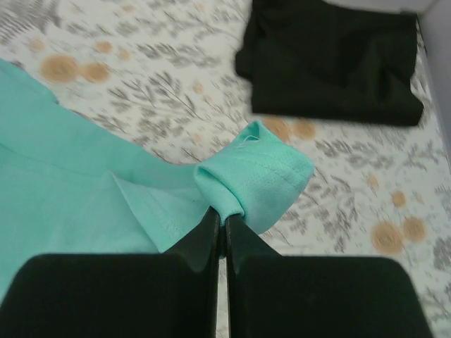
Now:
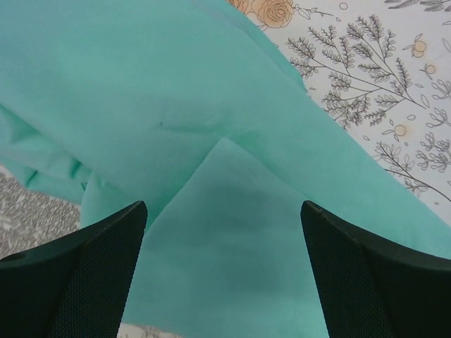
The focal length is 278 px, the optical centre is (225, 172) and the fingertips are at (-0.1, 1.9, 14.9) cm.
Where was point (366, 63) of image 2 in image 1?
[164, 98]
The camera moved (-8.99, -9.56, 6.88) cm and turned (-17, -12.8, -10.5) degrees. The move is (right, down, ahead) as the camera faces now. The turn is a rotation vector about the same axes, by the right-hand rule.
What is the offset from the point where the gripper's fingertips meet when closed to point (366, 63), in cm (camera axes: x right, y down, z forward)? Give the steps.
Same point in image 1: (164, 98)
Lens distortion: small
Without the rotation = (164, 98) rotated by (17, 12.8, 10.5) degrees = (248, -4)
Shift in x = 248 - 366 = -118 px
Pixels from centre = 248 - 225 = 23 px
Depth = (focal length · move right - pixels from centre · move ahead) / shift = (278 · (-8.99) - 23 · 6.88) / (-118) = (-2499.22 - 158.24) / (-118) = -2657.46 / (-118) = 22.5 cm
Right of the camera = (x - centre x) · depth / focal length = (366 - 225) · 22.5 / 278 = 11.4 cm
Down from the camera = (y - centre y) · depth / focal length = (63 - 172) · 22.5 / 278 = -8.8 cm
From the fingertips = (right, down, depth) - fingertips = (11.4, -8.8, 22.5) - (-0.1, 1.9, 14.9) = (11.5, -10.7, 7.6) cm
Is that point where the fingertips would close? no
